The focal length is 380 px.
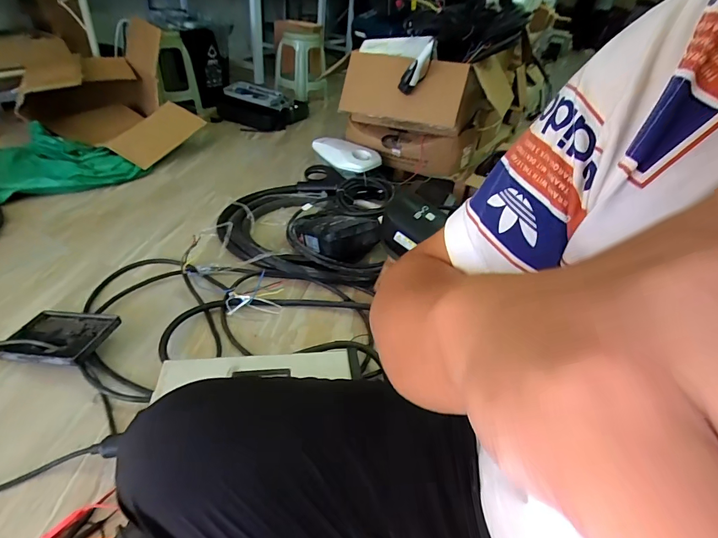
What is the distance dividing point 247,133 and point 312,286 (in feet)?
5.726

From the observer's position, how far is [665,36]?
0.188 m

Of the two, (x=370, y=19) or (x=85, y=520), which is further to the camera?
(x=370, y=19)

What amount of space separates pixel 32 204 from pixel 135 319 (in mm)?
937

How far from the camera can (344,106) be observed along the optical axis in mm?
1771

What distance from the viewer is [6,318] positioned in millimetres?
1267

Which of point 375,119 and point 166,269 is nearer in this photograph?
point 166,269

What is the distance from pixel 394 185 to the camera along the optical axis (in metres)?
1.732

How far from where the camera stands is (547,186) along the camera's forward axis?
229mm

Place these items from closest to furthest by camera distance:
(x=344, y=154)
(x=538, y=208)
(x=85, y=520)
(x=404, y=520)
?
(x=538, y=208), (x=404, y=520), (x=85, y=520), (x=344, y=154)

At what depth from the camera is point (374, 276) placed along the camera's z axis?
1.304 m

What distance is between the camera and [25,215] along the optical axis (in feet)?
5.111

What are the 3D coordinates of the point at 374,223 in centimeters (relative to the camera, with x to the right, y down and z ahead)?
(5.5, -15.8, 132.1)

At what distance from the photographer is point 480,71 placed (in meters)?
1.669

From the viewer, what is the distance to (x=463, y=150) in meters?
1.864

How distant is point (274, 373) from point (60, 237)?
44.72 inches

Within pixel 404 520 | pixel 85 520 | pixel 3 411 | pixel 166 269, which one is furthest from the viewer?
pixel 166 269

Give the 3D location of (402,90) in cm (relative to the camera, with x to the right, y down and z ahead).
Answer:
(18.3, -75.6, 160.6)

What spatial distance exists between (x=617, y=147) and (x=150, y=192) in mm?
1886

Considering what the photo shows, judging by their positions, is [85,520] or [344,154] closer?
[85,520]

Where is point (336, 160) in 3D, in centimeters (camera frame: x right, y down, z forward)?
(-10.8, -52.7, 184.0)

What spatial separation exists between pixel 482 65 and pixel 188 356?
63.43 inches

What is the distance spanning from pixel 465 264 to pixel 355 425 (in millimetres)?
224
